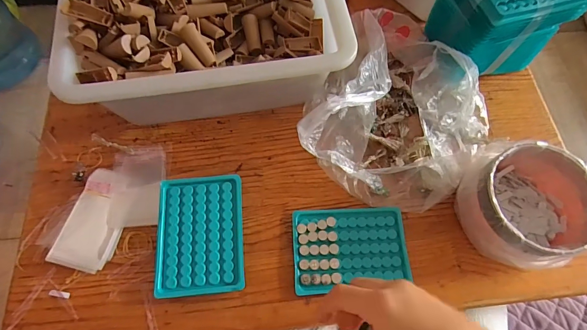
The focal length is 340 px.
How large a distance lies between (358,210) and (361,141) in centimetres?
8.5

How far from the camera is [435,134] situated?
43.5 centimetres

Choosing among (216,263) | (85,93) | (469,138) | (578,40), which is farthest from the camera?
(578,40)

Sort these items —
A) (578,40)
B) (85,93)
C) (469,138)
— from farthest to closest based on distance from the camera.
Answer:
(578,40) > (469,138) > (85,93)

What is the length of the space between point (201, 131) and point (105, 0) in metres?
0.18

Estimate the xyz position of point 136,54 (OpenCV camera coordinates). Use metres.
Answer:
(-0.165, -0.116, 0.354)

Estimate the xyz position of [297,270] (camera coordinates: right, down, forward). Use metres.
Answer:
(0.005, 0.119, 0.394)

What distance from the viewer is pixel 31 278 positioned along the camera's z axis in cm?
39.2

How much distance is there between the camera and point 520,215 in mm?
395

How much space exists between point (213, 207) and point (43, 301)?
0.678ft

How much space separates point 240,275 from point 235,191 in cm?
9.6

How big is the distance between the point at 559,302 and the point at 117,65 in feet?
2.17

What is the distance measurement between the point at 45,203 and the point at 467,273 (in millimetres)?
511

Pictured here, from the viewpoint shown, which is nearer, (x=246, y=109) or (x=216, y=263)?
(x=216, y=263)

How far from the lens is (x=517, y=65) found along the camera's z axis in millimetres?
479

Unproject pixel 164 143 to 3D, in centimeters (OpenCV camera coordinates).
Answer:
(-17.1, -2.9, 45.2)

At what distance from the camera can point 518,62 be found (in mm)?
474

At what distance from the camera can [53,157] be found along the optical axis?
437 millimetres

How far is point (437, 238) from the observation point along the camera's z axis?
42.0 cm

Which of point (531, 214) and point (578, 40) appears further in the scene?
point (578, 40)

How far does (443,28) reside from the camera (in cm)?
44.7

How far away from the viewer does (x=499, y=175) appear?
41.5 centimetres

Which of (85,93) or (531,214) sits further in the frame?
(531,214)
